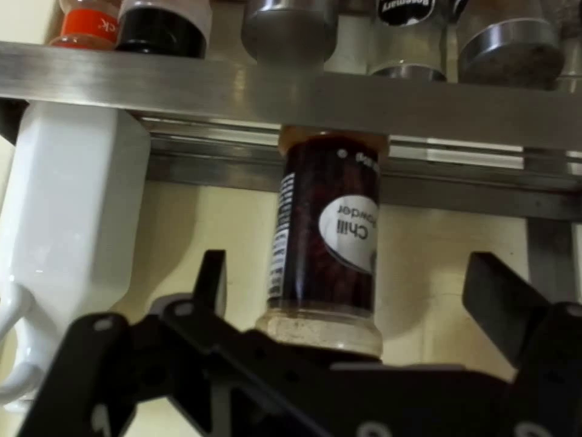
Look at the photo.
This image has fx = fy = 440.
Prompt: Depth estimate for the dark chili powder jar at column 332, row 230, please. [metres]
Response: 0.166 metres

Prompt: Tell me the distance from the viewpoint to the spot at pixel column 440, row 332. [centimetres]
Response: 23.8 centimetres

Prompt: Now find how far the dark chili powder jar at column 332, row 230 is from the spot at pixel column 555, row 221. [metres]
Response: 0.164 metres

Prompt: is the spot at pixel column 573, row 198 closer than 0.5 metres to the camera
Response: yes

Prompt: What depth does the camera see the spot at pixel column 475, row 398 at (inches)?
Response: 3.5 inches

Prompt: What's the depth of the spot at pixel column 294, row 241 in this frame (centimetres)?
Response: 16.9 centimetres

